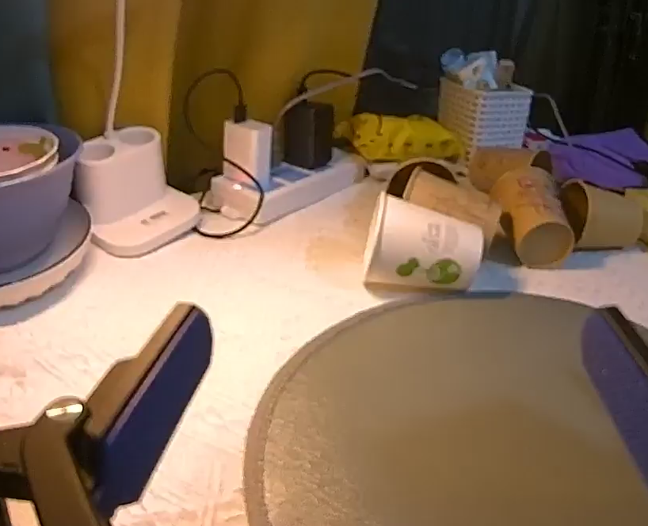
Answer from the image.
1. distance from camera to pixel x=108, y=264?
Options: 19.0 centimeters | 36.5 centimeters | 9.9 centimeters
36.5 centimeters
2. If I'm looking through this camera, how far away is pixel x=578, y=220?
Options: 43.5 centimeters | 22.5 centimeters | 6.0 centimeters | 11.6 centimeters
43.5 centimeters
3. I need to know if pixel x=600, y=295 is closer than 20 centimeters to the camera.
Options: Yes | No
No
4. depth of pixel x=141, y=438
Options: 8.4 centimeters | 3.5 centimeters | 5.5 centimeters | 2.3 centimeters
8.4 centimeters
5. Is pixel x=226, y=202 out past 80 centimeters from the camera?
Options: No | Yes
No
